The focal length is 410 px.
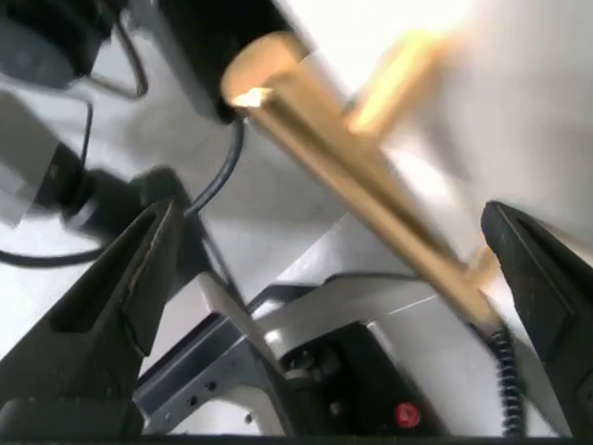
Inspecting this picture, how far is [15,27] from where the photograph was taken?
0.193 metres

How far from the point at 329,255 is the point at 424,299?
17.66 inches

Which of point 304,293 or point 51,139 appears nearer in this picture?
point 51,139

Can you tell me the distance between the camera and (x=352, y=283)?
1.969ft

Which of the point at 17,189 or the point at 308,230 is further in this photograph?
the point at 308,230

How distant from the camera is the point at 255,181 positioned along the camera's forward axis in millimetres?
791

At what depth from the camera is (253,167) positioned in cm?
76.9

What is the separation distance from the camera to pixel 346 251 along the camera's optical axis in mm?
934

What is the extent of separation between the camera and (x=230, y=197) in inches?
31.30

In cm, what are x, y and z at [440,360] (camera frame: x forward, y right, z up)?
(48.9, 17.6, -16.8)

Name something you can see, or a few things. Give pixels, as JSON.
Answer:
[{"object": "handle", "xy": [346, 173]}]

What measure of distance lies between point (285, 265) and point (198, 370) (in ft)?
1.993

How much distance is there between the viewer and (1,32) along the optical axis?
195 mm

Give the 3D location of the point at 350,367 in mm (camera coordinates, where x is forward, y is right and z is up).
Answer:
(555, 74, -199)

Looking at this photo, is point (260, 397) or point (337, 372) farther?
point (337, 372)

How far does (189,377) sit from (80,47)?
1.010 feet

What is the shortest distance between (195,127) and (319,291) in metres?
0.334

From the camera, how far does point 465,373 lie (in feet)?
1.536
